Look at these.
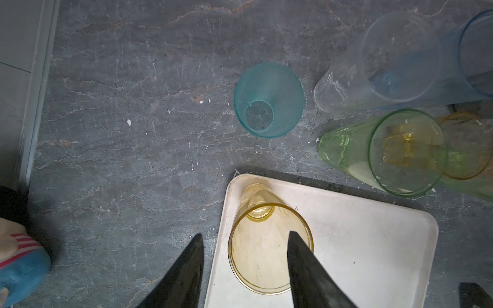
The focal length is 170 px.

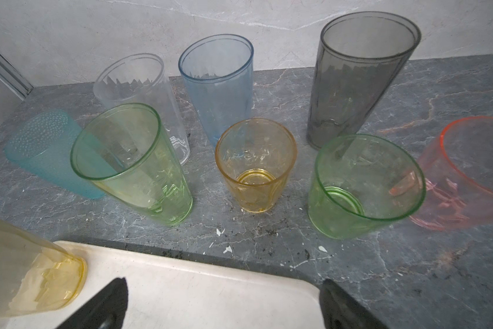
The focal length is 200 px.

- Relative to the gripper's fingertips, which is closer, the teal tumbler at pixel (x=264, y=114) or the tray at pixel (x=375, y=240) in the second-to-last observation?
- The teal tumbler.
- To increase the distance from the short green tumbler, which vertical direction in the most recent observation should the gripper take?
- Down.
